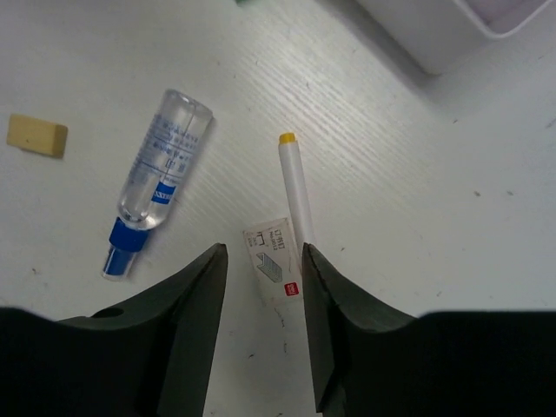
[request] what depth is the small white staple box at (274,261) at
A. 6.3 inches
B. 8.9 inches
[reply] B.
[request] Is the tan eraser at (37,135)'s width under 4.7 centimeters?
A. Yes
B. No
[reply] A.
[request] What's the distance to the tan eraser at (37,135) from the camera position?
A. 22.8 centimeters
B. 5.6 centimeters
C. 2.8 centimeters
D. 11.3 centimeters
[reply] A.
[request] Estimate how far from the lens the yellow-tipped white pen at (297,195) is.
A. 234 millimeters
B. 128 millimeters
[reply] A.
